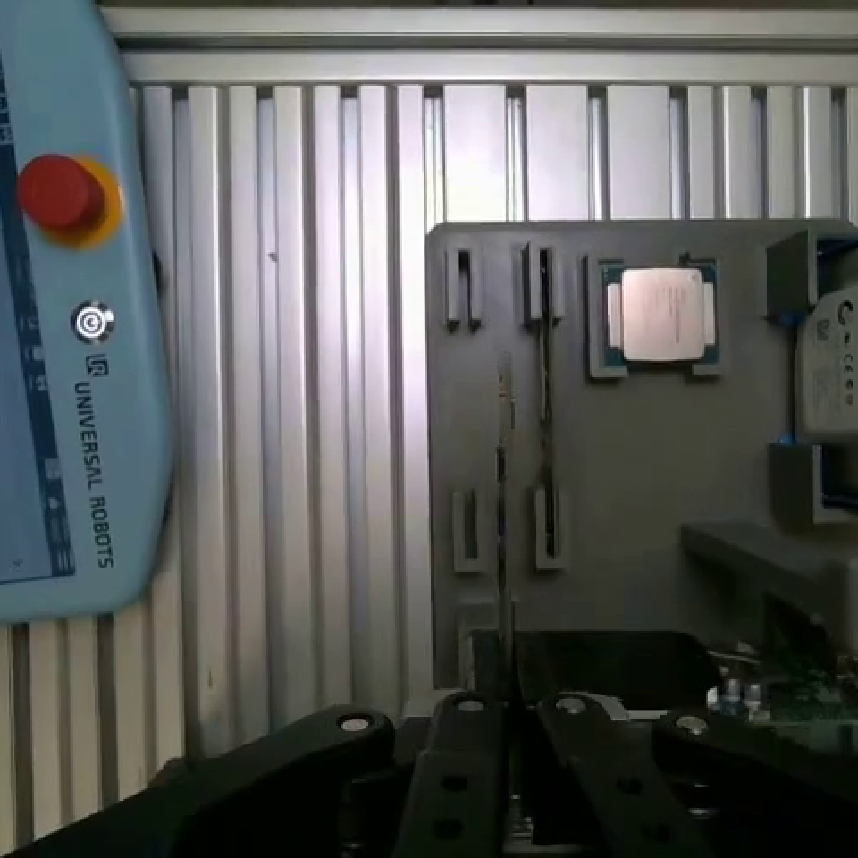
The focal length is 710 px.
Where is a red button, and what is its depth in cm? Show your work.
Location: (61, 197)
Edges: (35, 220), (86, 170)
Apparent span = √((86 − 35)² + (220 − 170)²) = 71 px
True span ≈ 2.8 cm
Distance = focal length × true span / apparent span = 710 × 2.8 / 71 = 28.0 cm
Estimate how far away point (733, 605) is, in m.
0.334
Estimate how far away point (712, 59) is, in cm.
34.1
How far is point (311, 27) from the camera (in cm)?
33.2
